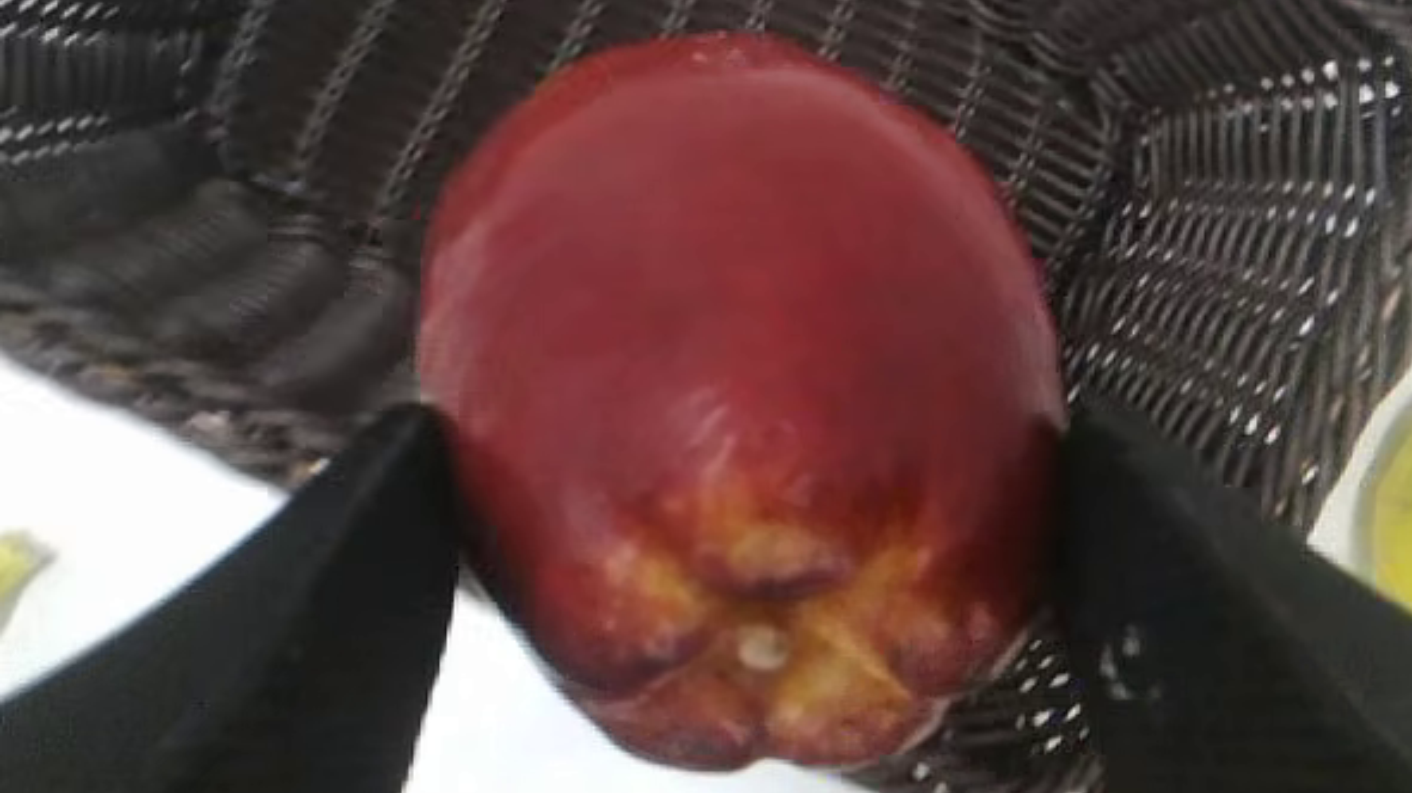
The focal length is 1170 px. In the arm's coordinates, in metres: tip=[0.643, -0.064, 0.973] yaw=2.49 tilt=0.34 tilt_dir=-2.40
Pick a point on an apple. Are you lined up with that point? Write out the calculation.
Apple: at (741, 369)
Where the gripper would land: (758, 498)
Offset right in the image ~ -0.003 m
Offset up in the image ~ 0.018 m
Image right, in the arm's axes = (cos(yaw), sin(yaw)) = (cos(2.49), sin(2.49)) = (-0.795, 0.606)
Image up, in the arm's axes = (-sin(yaw), cos(yaw)) = (-0.606, -0.795)
Move = offset right * image right + offset up * image up = -0.003 * (-0.795, 0.606) + 0.018 * (-0.606, -0.795) = (-0.009, -0.016) m
Goal = tip + move = (0.643, -0.064) + (-0.009, -0.016) = (0.634, -0.080) m
Length of the move = sqrt((-0.009)**2 + (-0.016)**2) = 0.018 m
Lined up (within 0.02 m)? 0.018 < 0.02, so yes
